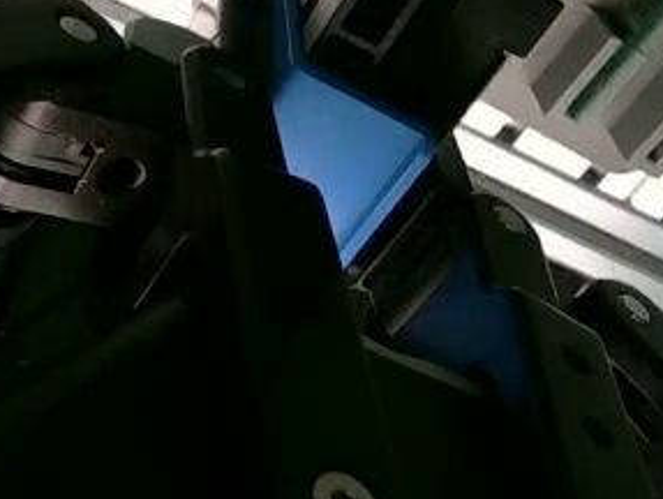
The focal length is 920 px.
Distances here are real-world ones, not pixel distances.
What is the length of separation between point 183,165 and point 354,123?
1.25 inches

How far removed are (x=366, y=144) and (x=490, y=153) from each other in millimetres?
241

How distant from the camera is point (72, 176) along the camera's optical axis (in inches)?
4.13

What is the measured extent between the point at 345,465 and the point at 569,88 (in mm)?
263

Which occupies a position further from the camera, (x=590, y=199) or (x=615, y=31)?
(x=590, y=199)

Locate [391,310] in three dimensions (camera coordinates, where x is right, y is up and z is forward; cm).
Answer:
(0.8, -0.8, 13.2)

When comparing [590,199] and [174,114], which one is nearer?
[174,114]

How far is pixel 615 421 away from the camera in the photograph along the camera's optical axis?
9.6 cm

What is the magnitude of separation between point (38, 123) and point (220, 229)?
2.8cm

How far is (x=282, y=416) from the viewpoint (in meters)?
0.073

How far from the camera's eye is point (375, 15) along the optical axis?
4.76 inches

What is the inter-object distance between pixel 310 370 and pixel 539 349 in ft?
0.107

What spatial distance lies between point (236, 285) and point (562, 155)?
0.988 ft

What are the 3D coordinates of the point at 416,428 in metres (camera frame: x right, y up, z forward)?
(0.008, -0.017, 0.090)

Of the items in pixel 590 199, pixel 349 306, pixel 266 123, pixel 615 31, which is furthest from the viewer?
pixel 590 199

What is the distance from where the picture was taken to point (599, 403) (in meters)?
0.097

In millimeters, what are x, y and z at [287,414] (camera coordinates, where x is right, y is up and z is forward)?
(-4, -13, 73)

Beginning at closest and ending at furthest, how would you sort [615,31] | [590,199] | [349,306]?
[349,306]
[615,31]
[590,199]

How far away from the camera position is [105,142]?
0.343ft

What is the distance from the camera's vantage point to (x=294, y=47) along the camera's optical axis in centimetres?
12.8

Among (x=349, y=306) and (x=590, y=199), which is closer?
(x=349, y=306)

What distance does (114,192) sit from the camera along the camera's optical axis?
0.357 ft

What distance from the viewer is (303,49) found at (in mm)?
127
